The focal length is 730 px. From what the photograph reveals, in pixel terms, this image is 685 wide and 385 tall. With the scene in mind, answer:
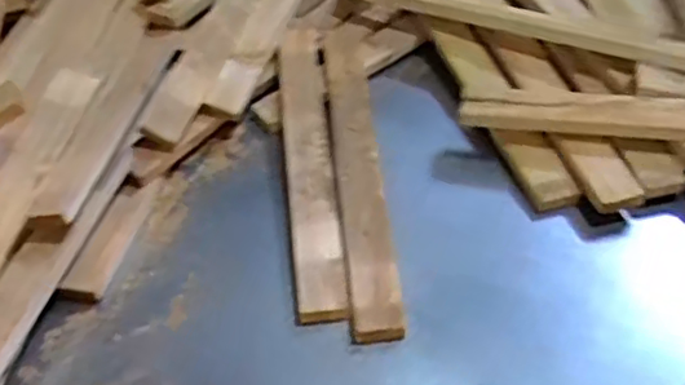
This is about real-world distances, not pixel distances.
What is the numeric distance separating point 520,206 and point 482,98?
14.7 cm

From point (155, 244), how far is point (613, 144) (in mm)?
561

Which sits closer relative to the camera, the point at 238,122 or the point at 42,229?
the point at 42,229

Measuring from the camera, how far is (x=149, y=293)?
0.81m

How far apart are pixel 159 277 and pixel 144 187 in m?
0.14

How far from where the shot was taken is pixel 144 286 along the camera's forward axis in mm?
814

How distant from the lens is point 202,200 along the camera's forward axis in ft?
2.99

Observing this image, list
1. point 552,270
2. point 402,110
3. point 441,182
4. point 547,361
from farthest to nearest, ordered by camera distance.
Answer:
point 402,110 → point 441,182 → point 552,270 → point 547,361

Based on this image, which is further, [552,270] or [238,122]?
[238,122]

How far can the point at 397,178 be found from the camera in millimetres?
889

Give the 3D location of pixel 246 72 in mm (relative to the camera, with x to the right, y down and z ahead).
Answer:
(-132, -164, 1007)

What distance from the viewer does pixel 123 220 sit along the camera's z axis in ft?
2.85

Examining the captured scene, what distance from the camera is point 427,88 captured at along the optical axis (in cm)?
105.0

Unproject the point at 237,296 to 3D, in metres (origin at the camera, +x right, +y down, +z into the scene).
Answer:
(-0.115, 0.113, 0.798)

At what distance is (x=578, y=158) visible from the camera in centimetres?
88.8

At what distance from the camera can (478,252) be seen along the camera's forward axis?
82.9cm

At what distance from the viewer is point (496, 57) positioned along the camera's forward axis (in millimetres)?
1028

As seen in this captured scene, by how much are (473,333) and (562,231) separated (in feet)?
0.59

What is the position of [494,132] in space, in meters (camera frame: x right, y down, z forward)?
(0.190, -0.075, 0.917)

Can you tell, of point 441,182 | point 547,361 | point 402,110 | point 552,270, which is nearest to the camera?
point 547,361

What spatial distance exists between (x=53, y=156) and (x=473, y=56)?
0.58 m

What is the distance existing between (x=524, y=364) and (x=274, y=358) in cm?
24.9
